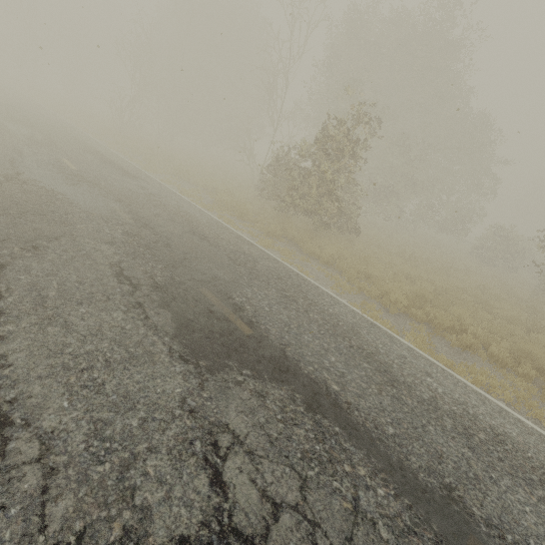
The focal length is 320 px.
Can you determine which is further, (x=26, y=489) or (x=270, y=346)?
(x=270, y=346)

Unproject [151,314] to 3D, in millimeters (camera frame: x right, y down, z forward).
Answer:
(-1811, 623, 4949)

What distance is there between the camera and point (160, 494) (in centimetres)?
279

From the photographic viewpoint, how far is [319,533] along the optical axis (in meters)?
2.84

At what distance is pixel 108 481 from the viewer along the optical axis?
9.14ft

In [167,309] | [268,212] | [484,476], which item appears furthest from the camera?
[268,212]

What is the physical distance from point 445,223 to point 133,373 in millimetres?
28444

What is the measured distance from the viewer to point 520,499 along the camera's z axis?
12.5 ft

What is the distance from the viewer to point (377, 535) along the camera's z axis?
2952mm

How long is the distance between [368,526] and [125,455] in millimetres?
2290

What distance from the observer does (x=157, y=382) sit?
3825mm

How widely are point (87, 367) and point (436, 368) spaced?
237 inches

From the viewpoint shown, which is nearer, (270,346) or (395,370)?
(270,346)

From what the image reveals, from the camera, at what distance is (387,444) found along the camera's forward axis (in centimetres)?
397

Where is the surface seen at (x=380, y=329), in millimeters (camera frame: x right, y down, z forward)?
(2485, 1297, 7254)

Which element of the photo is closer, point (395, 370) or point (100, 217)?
point (395, 370)

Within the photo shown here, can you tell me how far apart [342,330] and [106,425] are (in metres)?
4.45

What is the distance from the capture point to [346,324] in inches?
268

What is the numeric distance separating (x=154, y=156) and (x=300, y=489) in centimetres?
2103

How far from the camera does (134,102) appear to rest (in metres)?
27.1

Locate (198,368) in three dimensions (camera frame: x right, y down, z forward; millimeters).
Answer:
(-937, 1215, 4201)

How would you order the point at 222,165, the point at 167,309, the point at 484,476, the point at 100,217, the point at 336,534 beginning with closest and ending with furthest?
the point at 336,534
the point at 484,476
the point at 167,309
the point at 100,217
the point at 222,165
